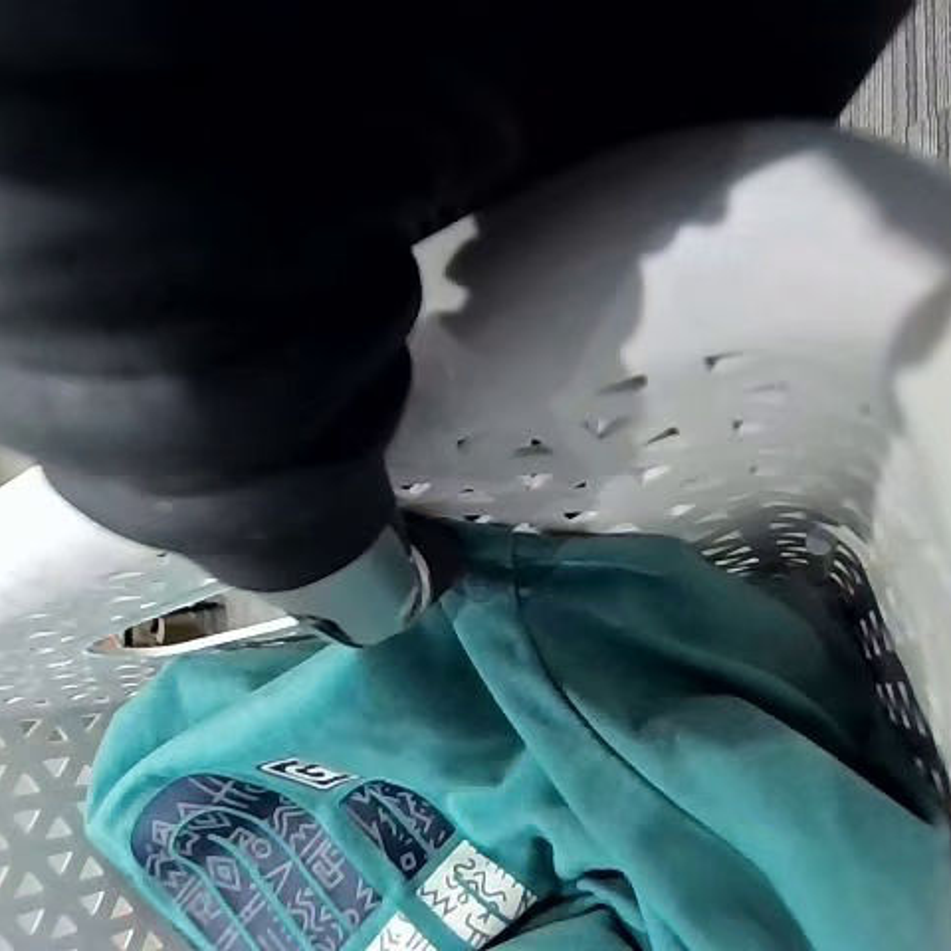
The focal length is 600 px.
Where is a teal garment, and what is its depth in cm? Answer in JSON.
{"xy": [621, 747], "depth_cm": 12.8}
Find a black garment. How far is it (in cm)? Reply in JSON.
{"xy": [181, 197], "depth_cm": 3.6}
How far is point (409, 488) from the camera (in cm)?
10.2
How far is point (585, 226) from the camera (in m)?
0.06
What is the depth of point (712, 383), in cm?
7.6
